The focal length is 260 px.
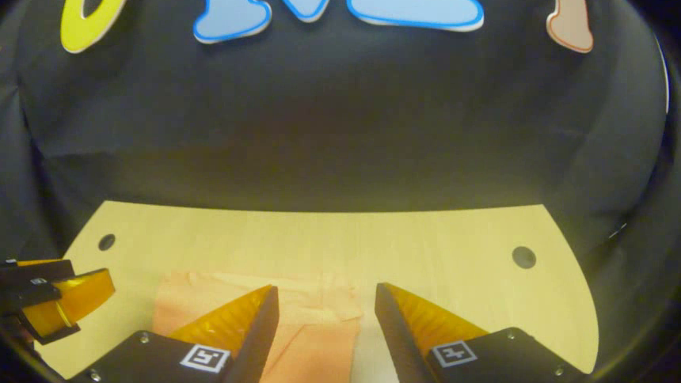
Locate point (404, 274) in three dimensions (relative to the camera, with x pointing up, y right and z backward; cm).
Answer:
(-15.4, 10.6, -38.8)

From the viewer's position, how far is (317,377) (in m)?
0.242

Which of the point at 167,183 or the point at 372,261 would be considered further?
the point at 167,183

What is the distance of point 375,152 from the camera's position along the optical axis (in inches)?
15.62

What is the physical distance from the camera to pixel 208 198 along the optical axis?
0.500 metres

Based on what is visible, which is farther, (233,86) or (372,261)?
(372,261)

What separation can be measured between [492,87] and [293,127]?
0.306 meters

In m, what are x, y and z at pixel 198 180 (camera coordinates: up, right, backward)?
(0.025, -0.288, -0.458)

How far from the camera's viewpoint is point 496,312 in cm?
29.9

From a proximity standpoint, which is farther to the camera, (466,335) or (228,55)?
(228,55)

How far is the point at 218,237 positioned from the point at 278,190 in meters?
0.164

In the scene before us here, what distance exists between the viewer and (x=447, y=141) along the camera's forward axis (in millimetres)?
369

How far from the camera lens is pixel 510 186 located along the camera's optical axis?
43.6 centimetres

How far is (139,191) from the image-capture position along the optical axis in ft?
1.577

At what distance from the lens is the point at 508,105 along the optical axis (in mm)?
307

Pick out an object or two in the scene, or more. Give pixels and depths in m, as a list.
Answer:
- shirt [306,349]: 0.272 m

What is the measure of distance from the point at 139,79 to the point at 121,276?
1.429ft

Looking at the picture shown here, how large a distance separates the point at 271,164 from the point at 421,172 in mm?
262
